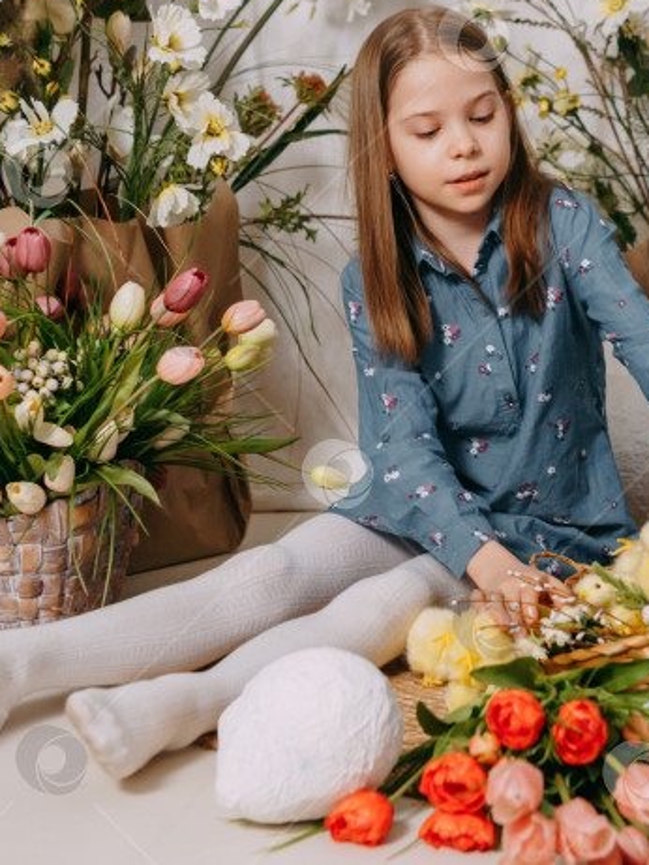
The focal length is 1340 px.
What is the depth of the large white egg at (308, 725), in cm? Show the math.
Endpoints: (217, 732), (403, 732)
True span ≈ 14.3 cm
Span in the image = 403 - 217 = 186 px
Distance from the camera = focal length · true span / span in the image = 1340 · 14.3 / 186 = 103.0 cm
